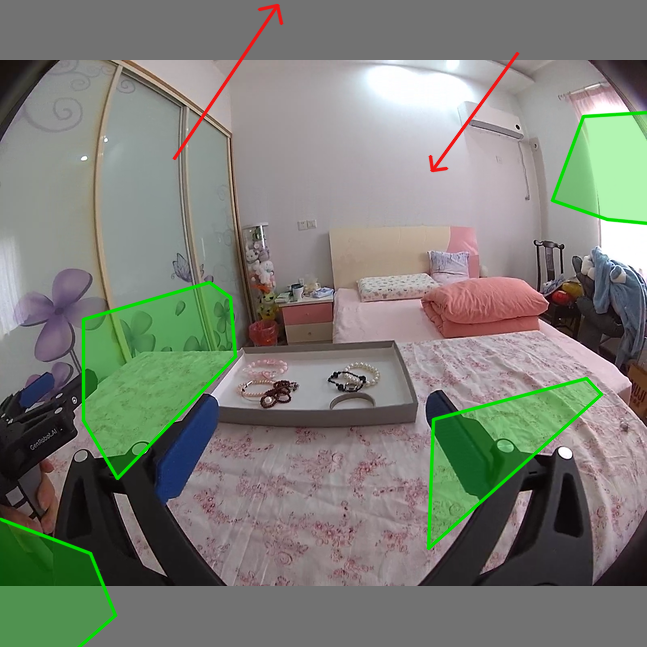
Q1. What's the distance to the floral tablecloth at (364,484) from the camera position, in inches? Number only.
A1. 8.9

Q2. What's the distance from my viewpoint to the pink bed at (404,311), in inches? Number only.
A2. 63.6

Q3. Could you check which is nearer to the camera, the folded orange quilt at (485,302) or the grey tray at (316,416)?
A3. grey tray

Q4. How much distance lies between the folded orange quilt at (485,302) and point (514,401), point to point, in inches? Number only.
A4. 39.0

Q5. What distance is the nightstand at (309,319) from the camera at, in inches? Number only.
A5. 84.6

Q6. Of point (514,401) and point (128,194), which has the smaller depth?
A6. point (514,401)

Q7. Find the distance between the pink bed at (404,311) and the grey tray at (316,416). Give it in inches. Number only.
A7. 56.3

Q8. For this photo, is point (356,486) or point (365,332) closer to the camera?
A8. point (356,486)

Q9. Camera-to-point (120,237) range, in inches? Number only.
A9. 34.1

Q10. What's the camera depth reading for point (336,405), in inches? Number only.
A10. 14.5

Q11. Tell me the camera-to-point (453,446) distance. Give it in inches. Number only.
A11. 3.0

